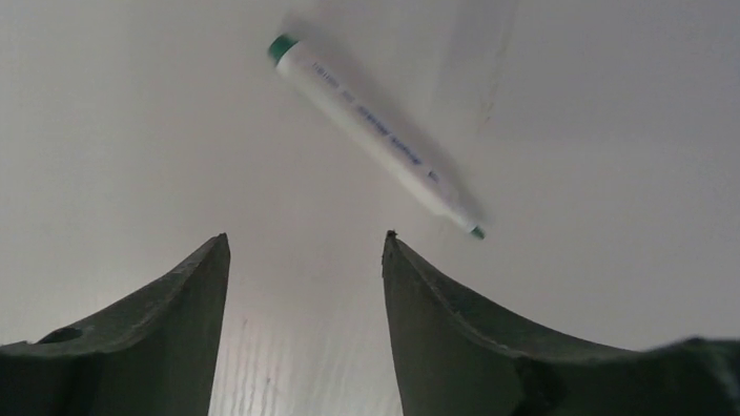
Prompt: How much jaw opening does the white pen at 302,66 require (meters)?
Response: Approximately 0.014 m.

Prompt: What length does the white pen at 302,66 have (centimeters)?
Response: Approximately 11.4 cm.

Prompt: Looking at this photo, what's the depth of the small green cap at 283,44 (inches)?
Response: Approximately 6.9 in.

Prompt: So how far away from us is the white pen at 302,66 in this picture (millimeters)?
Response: Approximately 176 mm.

